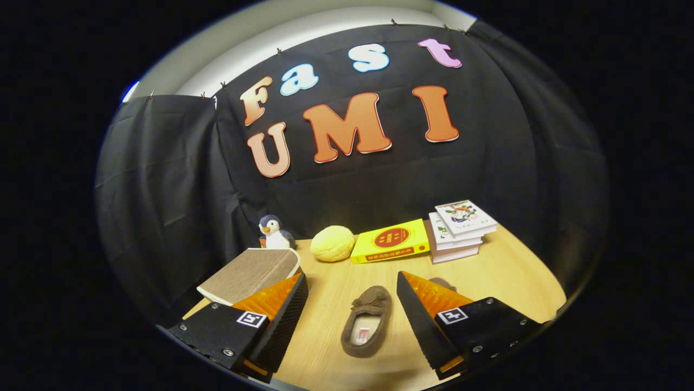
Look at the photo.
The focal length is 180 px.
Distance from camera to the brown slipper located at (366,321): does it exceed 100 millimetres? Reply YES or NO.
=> YES.
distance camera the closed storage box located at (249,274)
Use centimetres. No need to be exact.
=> 35 centimetres.
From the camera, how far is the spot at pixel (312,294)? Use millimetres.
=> 452 millimetres.
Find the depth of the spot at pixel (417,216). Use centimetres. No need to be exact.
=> 78 centimetres.
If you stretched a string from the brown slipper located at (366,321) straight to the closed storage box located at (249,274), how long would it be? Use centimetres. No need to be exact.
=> 31 centimetres.
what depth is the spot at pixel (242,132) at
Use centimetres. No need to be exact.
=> 85 centimetres.
